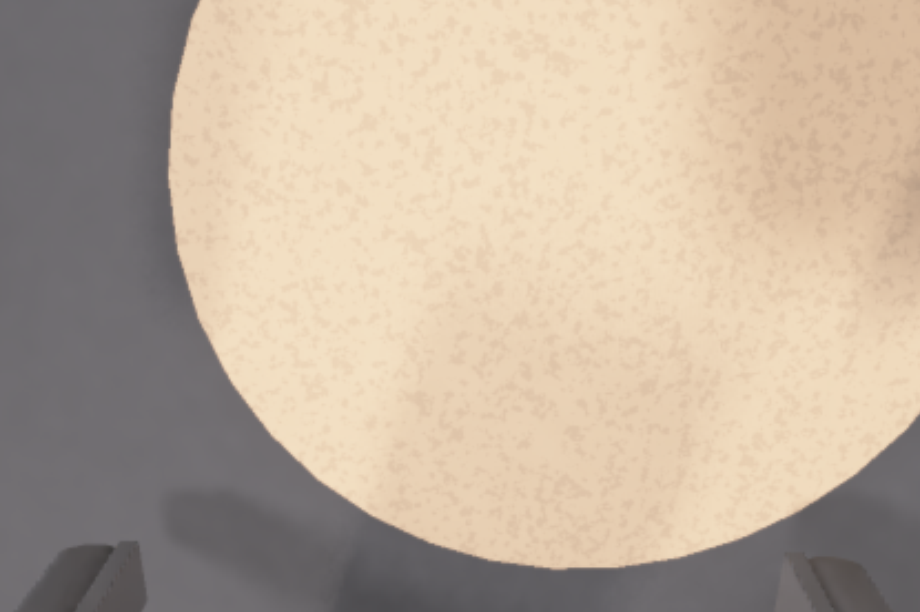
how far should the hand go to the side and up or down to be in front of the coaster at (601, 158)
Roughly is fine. Translate 2 cm to the right and 4 cm up.
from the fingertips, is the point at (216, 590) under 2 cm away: No.
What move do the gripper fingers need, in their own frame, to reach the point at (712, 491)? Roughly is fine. I'd say 3 cm to the right, 0 cm up and 1 cm forward.
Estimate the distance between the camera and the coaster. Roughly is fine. Depth: 10 cm.
